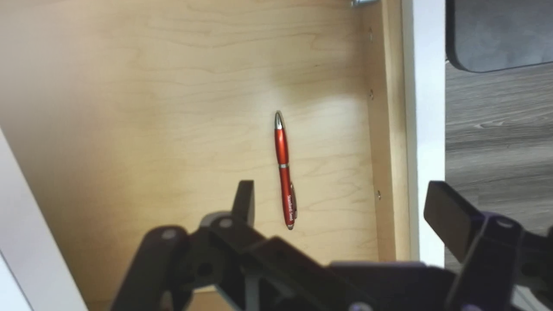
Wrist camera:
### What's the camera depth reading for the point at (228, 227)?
Approx. 113 millimeters.

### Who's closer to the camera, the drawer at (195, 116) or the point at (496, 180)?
The drawer at (195, 116).

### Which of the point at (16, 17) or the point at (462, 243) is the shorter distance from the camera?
The point at (462, 243).

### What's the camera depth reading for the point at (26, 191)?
Approx. 234 millimeters.

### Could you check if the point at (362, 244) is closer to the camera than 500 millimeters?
Yes.

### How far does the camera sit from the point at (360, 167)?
Approx. 331 millimeters.

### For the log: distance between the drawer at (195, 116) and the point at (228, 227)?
Approx. 228 millimeters.

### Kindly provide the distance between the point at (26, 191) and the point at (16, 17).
Approx. 177 millimeters.

